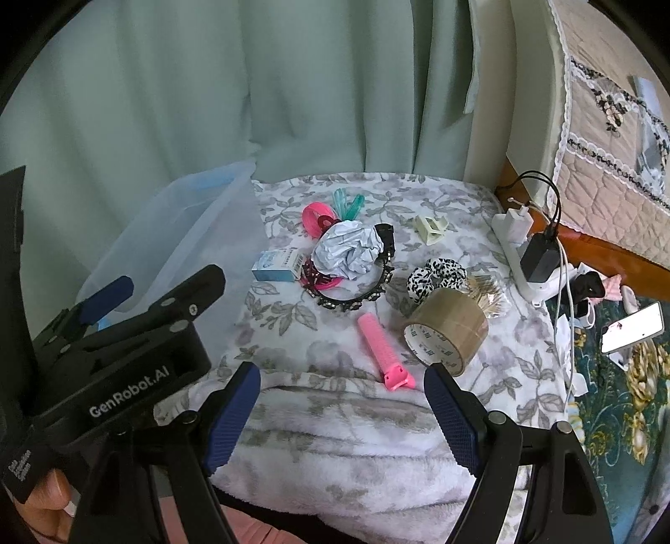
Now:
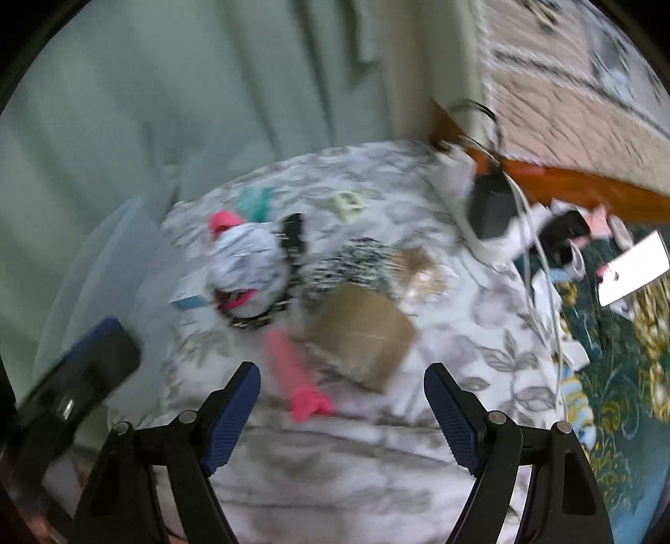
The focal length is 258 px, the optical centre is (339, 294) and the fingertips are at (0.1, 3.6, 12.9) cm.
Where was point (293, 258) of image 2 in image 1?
[387, 261]
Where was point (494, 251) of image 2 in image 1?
[535, 292]
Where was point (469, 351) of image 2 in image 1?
[511, 359]
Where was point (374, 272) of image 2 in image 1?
[455, 287]
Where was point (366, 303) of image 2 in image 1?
[465, 304]
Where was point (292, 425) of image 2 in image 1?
[382, 393]
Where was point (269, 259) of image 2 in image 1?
[373, 256]
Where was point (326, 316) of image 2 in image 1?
[436, 307]
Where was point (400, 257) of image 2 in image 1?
[471, 280]
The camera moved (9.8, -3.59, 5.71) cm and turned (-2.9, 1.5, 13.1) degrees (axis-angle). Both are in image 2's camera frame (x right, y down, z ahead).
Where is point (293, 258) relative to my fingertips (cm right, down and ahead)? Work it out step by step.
Same point in image 1: (387, 261)
Lens distortion: small
Corrected for the turn = (387, 261) rotated by (2.9, -1.5, -13.1) degrees = (370, 239)
Disparity in x = 370 - 293 = 77 px
Pixels from centre = 370 - 339 = 31 px
Depth = (focal length * move right - pixels from centre * move ahead) / disparity = (258 * 9.8 - 31 * 5.71) / 77 = (2528.4 - 177.01) / 77 = 2351.39 / 77 = 30.5 cm
Right of the camera: about -5.6 cm
Down from the camera: about -4.4 cm
From the fingertips = (right, down, depth) - fingertips = (-5.6, -4.4, 30.5) - (0.1, 3.6, 12.9) = (-5.7, -8.0, 17.6) cm
Would the fingertips close on that exact spot? no
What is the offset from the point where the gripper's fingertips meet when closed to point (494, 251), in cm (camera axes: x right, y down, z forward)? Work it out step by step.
Same point in image 1: (535, 292)
Lens distortion: too large to triangulate
Depth: about 24.3 cm
Right of the camera: about 17.0 cm
Down from the camera: about -4.8 cm
From the fingertips = (right, down, depth) - fingertips = (17.0, -4.8, 24.3) - (0.1, 3.6, 12.9) = (16.9, -8.4, 11.4) cm
Would the fingertips close on that exact spot? no
